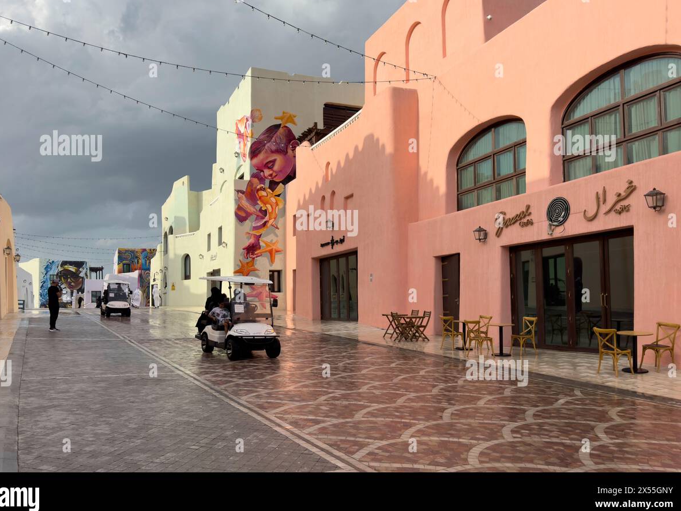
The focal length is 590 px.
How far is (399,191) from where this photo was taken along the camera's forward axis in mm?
18774

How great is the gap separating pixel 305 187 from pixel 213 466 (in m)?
24.0

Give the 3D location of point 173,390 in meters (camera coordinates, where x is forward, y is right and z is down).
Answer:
(8.11, -2.30, 1.86)

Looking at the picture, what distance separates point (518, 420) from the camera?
6346mm

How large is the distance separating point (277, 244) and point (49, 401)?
3027cm

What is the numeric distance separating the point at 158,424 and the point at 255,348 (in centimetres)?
544

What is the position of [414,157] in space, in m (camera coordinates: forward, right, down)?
(19.01, 2.37, -3.15)

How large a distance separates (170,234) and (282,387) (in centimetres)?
4639

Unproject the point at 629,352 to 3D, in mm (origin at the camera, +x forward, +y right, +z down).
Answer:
(9409, 4547, 1519)

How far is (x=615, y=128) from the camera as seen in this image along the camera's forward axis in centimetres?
1191

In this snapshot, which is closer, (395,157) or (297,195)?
(395,157)

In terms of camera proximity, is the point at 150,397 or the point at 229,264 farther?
the point at 229,264

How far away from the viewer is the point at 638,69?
11.4m

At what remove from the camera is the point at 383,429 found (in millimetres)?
5909

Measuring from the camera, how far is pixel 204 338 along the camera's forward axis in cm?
1282

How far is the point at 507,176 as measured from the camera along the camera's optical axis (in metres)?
15.1

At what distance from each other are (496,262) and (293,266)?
1769cm

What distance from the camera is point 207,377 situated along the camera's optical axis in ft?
30.5

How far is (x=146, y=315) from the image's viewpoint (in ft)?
96.5

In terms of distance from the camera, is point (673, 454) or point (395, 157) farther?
point (395, 157)

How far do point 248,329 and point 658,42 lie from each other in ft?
30.1
